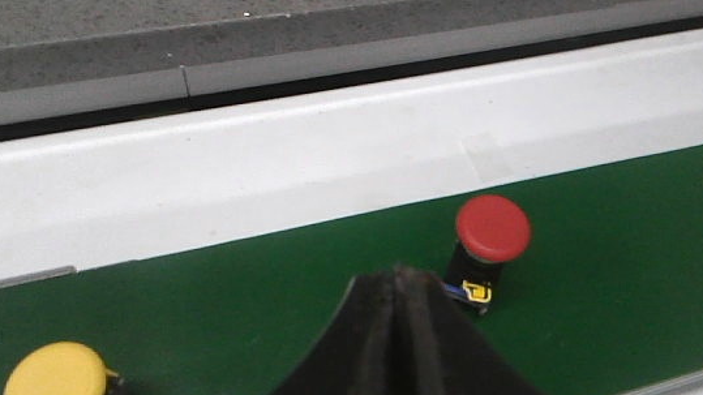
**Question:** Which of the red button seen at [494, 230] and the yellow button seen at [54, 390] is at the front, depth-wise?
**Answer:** yellow button

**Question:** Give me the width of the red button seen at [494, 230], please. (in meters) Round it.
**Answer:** 0.04

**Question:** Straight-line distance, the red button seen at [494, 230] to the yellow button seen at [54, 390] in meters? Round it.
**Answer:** 0.21

